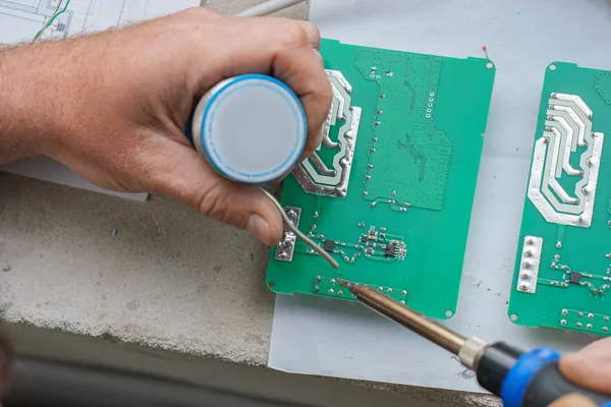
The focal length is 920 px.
Ranking pixel 382,180 and the metal soldering iron shaft near 406,316 by depth, the farther comes out as pixel 382,180.
From pixel 382,180 to the metal soldering iron shaft near 406,316 it is 13.9 centimetres.
The camera is separated from pixel 37,173 by 59.9 centimetres.
The distance from the camera to pixel 313,290 comes out to 57.3 centimetres.
